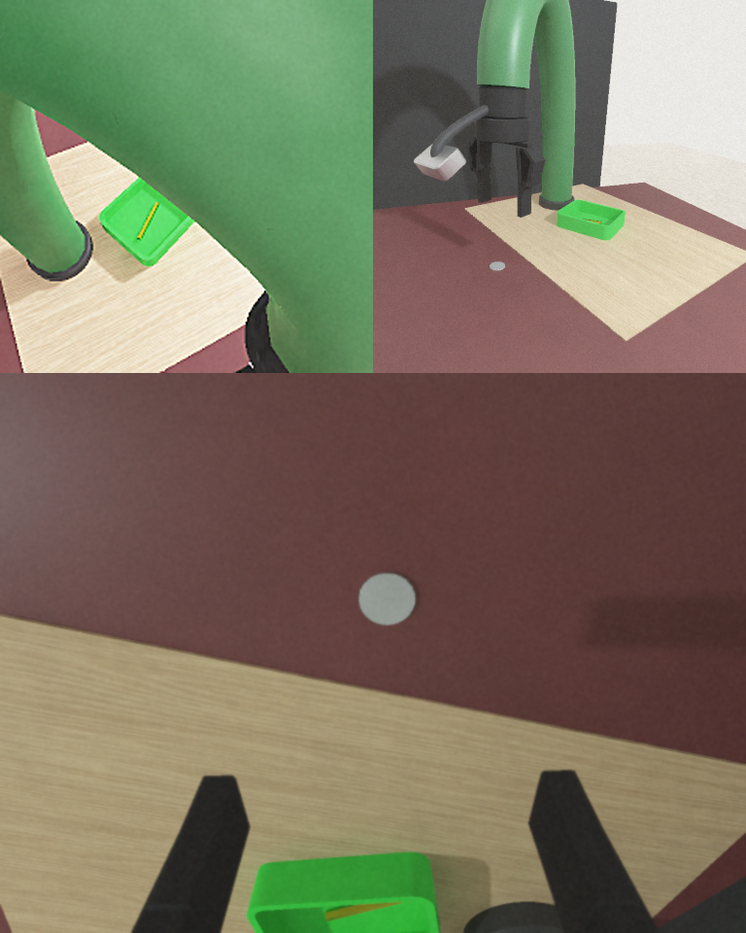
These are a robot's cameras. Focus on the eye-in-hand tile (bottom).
1. What left-right shift would put the TCP in line with the driver bit?
19 millimeters left
2. How far forward, along the gripper's axis, is the coin from the tips of the jaws?
A) 52 millimeters
B) 101 millimeters
B
3. How far to the left or right of where the gripper is pointing is the tray?
A) 23 millimeters right
B) 23 millimeters left
B
4. How far ahead of the fingertips, along the gripper's axis, is the tray?
A) 75 millimeters
B) 132 millimeters
A
5. How much more must the gripper move forward for its fingers to be level with the driver bit?
A) 30 millimeters
B) 62 millimeters
C) 43 millimeters
D) 89 millimeters
D
